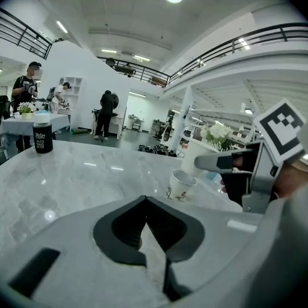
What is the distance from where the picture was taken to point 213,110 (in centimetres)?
176.8

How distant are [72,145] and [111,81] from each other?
3470 millimetres

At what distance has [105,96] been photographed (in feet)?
6.813

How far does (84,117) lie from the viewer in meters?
2.574

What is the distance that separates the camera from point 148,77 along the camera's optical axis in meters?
4.053

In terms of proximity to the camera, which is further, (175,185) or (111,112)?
(111,112)

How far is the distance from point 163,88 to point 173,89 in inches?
50.76

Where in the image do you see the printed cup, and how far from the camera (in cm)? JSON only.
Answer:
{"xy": [181, 186], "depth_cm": 21.8}

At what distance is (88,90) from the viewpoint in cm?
227.5

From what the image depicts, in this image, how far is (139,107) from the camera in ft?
15.916

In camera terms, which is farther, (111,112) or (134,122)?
(134,122)

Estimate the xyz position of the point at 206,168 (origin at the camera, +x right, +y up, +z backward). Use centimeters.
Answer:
(8.6, -2.3, -13.9)

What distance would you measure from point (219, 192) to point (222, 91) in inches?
138.94

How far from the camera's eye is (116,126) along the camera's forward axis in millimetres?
2985

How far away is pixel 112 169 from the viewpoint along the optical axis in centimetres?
31.5

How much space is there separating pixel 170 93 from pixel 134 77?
83.22 inches

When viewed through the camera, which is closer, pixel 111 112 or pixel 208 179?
pixel 208 179

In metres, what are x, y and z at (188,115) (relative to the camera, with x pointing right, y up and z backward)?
(1.117, 1.232, -2.705)
